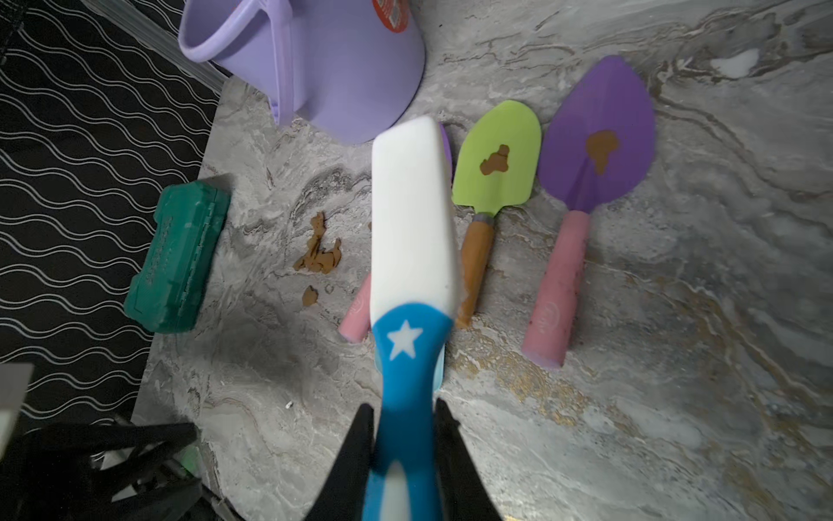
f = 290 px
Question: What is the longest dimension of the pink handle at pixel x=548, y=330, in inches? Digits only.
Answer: 4.1

